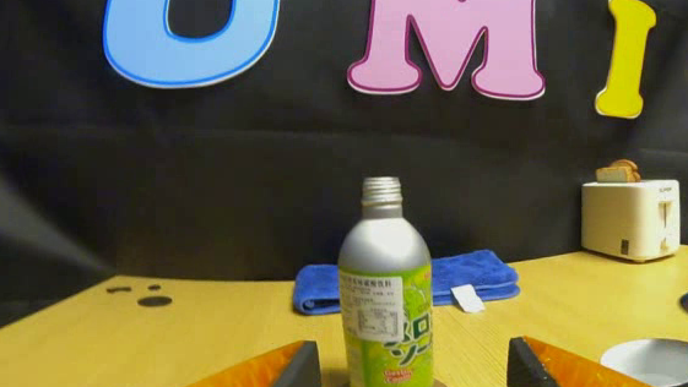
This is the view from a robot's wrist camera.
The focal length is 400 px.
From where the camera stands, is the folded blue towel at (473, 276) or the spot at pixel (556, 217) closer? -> the folded blue towel at (473, 276)
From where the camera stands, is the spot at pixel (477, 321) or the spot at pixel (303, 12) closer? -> the spot at pixel (477, 321)
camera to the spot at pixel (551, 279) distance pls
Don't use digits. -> five hundred ninety-seven millimetres
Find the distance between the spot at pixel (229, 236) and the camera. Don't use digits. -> six hundred thirty-nine millimetres
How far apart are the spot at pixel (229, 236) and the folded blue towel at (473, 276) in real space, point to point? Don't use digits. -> four hundred four millimetres
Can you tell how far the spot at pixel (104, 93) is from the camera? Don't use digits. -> five hundred forty-seven millimetres
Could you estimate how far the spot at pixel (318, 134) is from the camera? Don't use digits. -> six hundred seventeen millimetres
